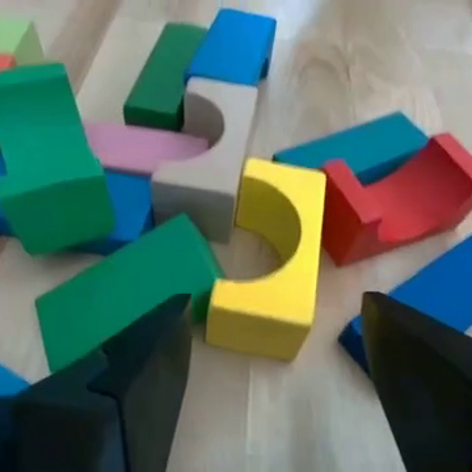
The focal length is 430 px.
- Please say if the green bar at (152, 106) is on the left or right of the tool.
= left
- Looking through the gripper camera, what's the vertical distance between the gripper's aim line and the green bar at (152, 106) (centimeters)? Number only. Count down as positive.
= -4.3
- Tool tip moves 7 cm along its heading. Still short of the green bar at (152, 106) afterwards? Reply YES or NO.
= YES
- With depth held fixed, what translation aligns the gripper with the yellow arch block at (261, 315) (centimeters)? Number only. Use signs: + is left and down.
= +0.4, +0.6
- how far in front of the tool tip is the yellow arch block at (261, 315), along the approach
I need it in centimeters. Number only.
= 0.7
